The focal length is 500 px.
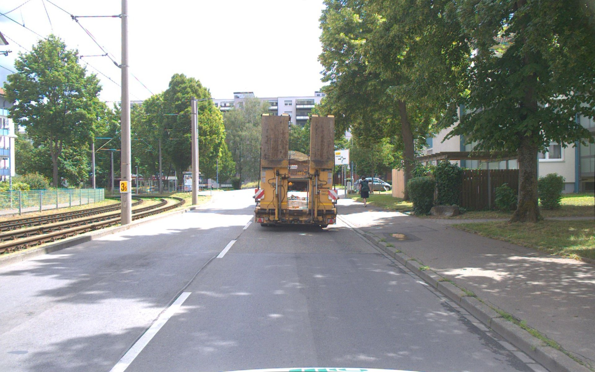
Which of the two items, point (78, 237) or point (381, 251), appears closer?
point (381, 251)

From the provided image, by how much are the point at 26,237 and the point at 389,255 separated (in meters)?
11.4

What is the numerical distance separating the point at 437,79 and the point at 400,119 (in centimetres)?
1491

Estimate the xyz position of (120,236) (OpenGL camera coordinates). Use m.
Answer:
(-4.99, -1.41, -13.74)

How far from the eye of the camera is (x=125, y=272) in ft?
27.7

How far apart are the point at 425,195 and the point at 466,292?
13.5m

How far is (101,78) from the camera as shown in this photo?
49041 millimetres

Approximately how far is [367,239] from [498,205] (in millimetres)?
7922

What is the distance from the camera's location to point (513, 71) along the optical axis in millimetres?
14435

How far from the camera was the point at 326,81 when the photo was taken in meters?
25.9

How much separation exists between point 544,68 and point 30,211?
24500 millimetres

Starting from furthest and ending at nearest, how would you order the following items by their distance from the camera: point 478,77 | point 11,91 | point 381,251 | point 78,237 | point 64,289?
1. point 11,91
2. point 478,77
3. point 78,237
4. point 381,251
5. point 64,289

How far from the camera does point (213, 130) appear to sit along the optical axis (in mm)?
62747

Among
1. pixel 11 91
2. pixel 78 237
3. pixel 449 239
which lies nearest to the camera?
pixel 449 239

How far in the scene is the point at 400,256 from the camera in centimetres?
1035

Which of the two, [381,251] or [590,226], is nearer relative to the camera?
[381,251]

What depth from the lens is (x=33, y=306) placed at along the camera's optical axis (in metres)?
6.13

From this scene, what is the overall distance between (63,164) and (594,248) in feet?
179

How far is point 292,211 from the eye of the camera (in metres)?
15.2

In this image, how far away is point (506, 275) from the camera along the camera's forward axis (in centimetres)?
775

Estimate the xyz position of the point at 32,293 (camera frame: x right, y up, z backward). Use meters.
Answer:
(-3.70, -1.45, -6.87)

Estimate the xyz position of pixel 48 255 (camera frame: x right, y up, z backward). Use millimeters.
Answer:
(-5238, -1424, -10326)

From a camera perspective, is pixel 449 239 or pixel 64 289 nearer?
pixel 64 289
